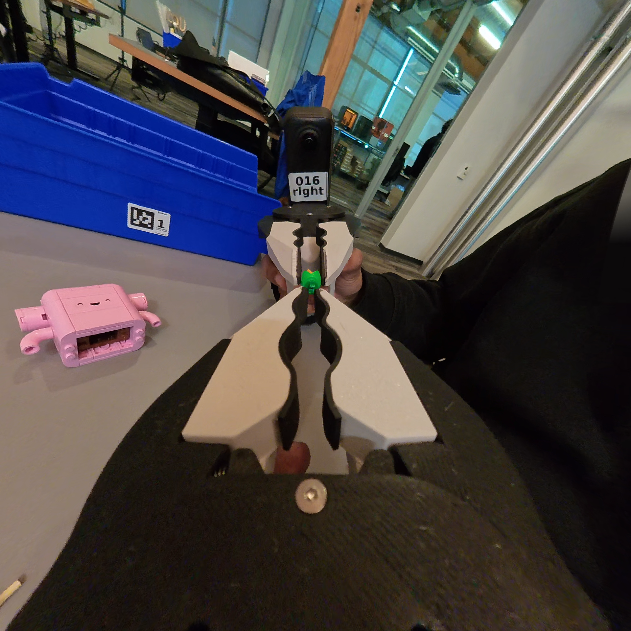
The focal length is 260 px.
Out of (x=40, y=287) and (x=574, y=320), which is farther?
(x=574, y=320)

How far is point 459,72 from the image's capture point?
372.1 centimetres

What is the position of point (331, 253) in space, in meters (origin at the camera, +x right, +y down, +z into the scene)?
(0.011, -0.042, 0.179)

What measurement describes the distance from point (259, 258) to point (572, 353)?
38.0 centimetres

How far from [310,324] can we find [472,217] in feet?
10.486

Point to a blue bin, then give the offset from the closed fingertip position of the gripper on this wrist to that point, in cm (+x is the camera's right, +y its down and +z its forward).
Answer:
(102, 153), offset (-19.6, -13.4, 9.1)

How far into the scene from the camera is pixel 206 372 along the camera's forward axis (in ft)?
0.269

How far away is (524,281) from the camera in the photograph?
28.4cm

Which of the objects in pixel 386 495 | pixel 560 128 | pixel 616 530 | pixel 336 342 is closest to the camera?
pixel 386 495

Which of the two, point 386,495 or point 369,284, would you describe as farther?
point 369,284

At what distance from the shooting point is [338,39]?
80.72 inches

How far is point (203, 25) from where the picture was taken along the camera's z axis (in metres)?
4.815

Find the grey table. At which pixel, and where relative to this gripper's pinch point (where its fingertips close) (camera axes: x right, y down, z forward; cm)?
(102,427), offset (-13.2, 8.4, 1.2)

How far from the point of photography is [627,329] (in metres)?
0.209

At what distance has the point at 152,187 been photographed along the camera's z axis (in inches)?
10.81

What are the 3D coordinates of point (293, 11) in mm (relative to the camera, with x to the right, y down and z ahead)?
(-372, -5165, 4500)

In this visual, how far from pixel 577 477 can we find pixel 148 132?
636 mm

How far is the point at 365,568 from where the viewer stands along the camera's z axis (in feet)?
0.137
